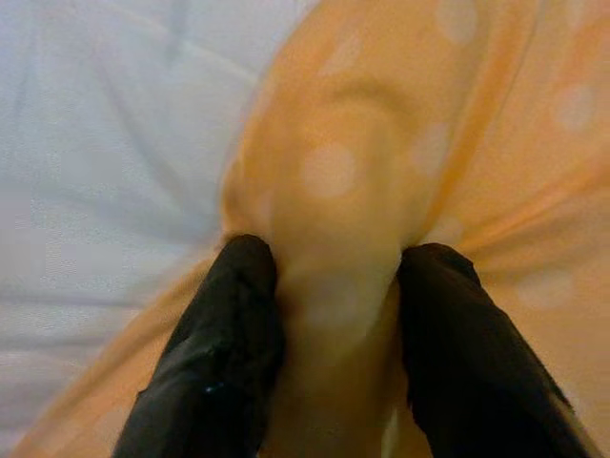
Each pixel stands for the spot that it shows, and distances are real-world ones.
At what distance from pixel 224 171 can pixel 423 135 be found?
0.156ft

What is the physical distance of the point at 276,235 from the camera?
3.37 inches

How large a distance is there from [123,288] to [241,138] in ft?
0.168

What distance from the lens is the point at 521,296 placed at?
0.098 metres

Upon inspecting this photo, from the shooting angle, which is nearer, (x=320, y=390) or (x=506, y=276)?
(x=320, y=390)

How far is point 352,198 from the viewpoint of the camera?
0.254ft

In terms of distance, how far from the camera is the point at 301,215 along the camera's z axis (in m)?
0.081

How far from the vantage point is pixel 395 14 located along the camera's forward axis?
8.5 centimetres

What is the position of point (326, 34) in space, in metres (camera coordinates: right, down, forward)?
(0.005, -0.043, 0.089)

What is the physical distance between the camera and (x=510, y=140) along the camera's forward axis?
0.093 metres

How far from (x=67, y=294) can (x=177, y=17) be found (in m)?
0.075

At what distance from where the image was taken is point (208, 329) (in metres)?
0.064

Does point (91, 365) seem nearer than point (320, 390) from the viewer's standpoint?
No

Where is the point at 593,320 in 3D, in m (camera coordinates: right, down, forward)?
(0.072, 0.024, 0.095)

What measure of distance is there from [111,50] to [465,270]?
0.312 ft

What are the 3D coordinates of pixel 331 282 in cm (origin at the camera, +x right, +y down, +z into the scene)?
(0.5, 1.2, 7.5)

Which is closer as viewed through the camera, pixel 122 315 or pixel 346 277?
pixel 346 277

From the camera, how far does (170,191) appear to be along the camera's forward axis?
0.098m

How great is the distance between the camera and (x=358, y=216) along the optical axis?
7.7 centimetres

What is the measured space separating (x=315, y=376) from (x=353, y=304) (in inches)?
0.63
